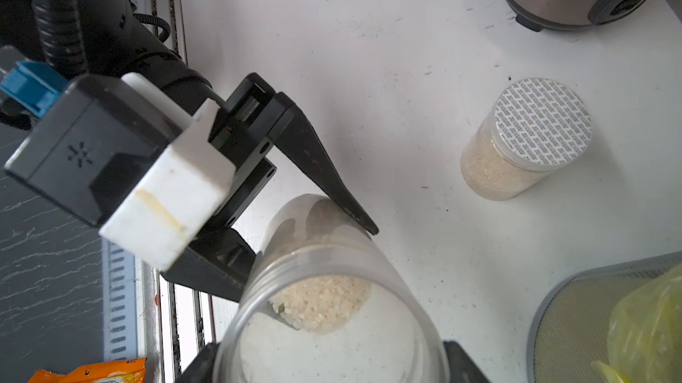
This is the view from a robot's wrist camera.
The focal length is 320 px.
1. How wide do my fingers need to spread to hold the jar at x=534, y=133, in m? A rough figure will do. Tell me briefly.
For the jar at x=534, y=133, the width is 0.08 m.
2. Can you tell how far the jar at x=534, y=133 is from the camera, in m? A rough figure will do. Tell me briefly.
The camera is separated from the jar at x=534, y=133 by 0.29 m.
